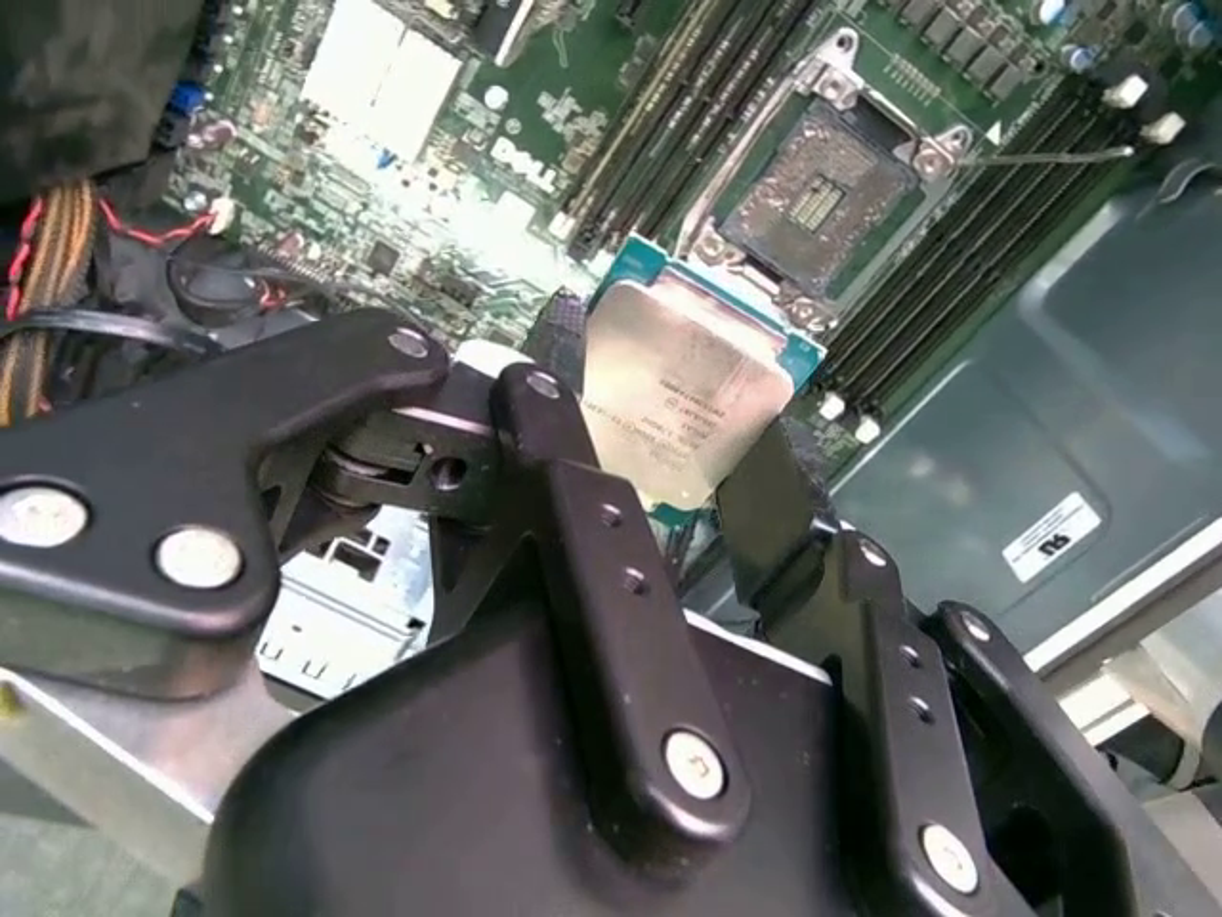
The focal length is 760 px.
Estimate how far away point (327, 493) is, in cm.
10.1
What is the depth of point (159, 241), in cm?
27.3
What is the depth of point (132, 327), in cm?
23.5
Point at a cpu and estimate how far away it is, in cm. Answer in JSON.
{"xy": [682, 381], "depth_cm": 14.5}
